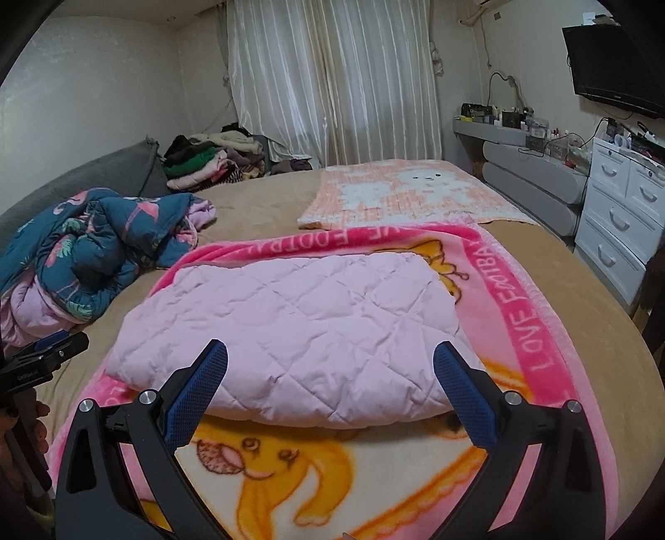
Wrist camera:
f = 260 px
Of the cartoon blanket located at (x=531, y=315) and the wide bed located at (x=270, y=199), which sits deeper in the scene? wide bed
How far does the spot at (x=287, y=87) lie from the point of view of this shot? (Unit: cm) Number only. 205.4
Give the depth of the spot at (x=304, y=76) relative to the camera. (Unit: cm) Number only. 195.7
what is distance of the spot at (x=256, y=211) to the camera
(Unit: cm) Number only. 104.8
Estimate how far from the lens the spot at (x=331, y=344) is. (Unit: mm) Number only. 282
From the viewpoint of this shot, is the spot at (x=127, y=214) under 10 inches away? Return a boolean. False
